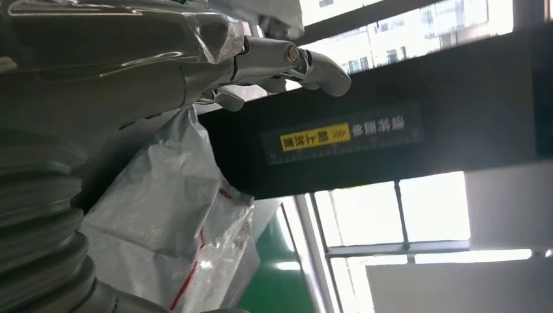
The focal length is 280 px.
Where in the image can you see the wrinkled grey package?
(169, 215)

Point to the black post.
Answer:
(390, 137)

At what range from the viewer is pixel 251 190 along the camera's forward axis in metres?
0.393
